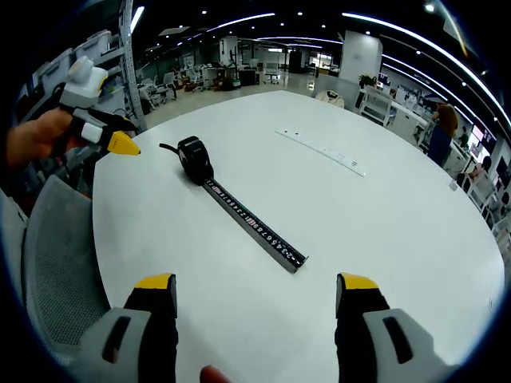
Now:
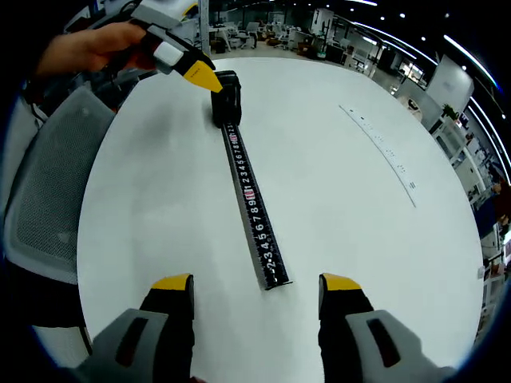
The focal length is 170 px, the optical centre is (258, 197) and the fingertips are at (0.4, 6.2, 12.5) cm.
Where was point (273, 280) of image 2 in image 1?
[297, 263]
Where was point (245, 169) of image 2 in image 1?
[238, 207]
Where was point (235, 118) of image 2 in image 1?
[209, 174]
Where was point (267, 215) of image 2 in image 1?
[269, 228]
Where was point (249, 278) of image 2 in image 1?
[279, 271]
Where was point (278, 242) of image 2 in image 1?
[286, 240]
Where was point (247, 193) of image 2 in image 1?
[249, 221]
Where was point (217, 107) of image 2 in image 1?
[190, 169]
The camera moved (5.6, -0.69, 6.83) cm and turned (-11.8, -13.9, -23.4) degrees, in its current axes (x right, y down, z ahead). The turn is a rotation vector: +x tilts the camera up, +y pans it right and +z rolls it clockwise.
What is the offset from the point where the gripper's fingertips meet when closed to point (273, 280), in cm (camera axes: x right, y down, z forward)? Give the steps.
In image 1: (297, 263)
Lens distortion: small
Corrected for the turn = (297, 263) rotated by (11.8, 13.9, 23.4) degrees = (315, 247)
Disparity in x = 315 - 273 = 42 px
Pixels from centre = 315 - 258 = 57 px
Depth = (focal length * move right - pixels from centre * move ahead) / disparity = (170 * 5.6 - 57 * 6.83) / 42 = (952 - 389.31) / 42 = 562.69 / 42 = 13.4 cm
Right of the camera: about 1.3 cm
Down from the camera: about 7.3 cm
From the fingertips = (right, down, depth) - fingertips = (1.3, 7.3, 13.4) - (0.4, 6.2, 12.5) = (0.9, 1.1, 0.9) cm
Between the fingers? maybe
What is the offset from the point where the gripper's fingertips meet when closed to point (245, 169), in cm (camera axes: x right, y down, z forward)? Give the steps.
In image 1: (238, 207)
Lens distortion: small
Corrected for the turn = (238, 207) rotated by (11.8, 13.9, 23.4) degrees = (283, 172)
Disparity in x = 283 - 245 = 38 px
Pixels from centre = 283 - 258 = 25 px
Depth = (focal length * move right - pixels from centre * move ahead) / disparity = (170 * 5.6 - 25 * 6.83) / 38 = (952 - 170.75) / 38 = 781.25 / 38 = 20.6 cm
Right of the camera = (x - centre x) * depth / focal length = (245 - 258) * 20.6 / 170 = -1.6 cm
Down from the camera = (y - centre y) * depth / focal length = (169 - 197) * 20.6 / 170 = -3.4 cm
From the fingertips = (right, down, depth) - fingertips = (-1.6, -3.4, 20.6) - (0.4, 6.2, 12.5) = (-2.0, -9.6, 8.1) cm
Between the fingers? no
